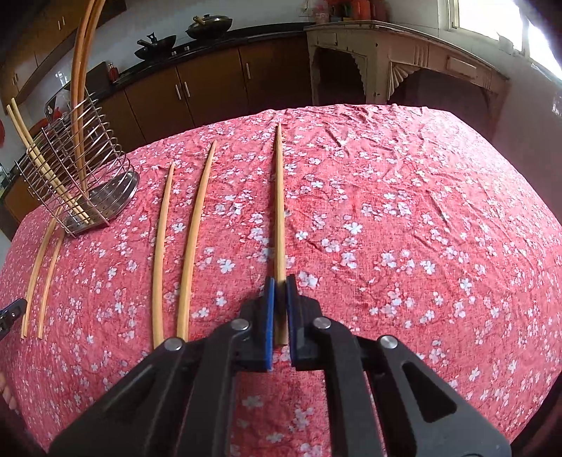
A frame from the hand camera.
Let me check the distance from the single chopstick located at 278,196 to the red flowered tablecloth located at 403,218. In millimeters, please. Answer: 102 millimetres
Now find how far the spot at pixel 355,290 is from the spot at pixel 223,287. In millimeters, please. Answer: 82 millimetres
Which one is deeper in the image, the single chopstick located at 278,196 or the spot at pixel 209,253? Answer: the single chopstick located at 278,196
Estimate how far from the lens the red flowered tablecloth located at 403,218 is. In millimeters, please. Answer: 150 millimetres
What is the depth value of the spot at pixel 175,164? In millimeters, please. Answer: 234 millimetres
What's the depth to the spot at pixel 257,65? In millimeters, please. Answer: 967 millimetres
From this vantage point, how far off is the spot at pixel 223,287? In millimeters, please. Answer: 131 millimetres
